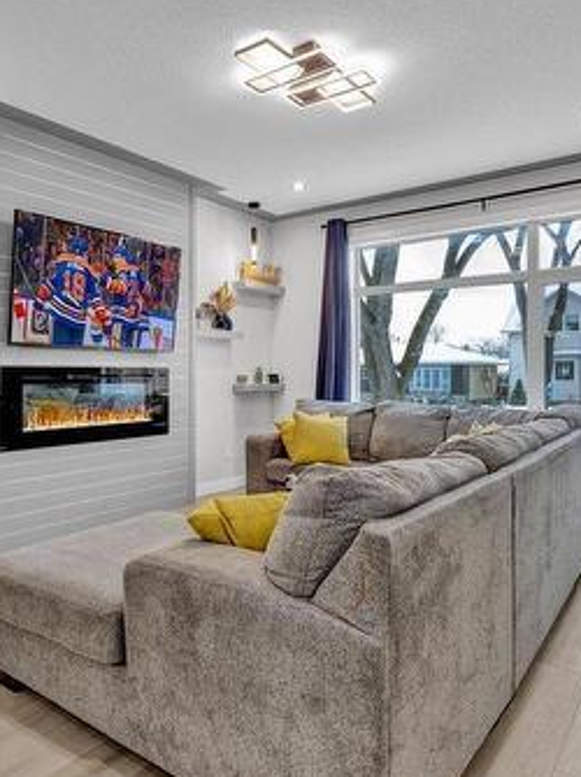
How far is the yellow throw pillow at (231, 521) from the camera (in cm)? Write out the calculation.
Opposite edges: (186, 516), (283, 509)
Physical span ≈ 28.7 cm
Span in pixels = √((283 - 186)² + (516 - 509)²) = 97 px
Focal length ≈ 610 px
Distance = focal length × physical span / span in pixels = 610 × 28.7 / 97 = 180.5 cm
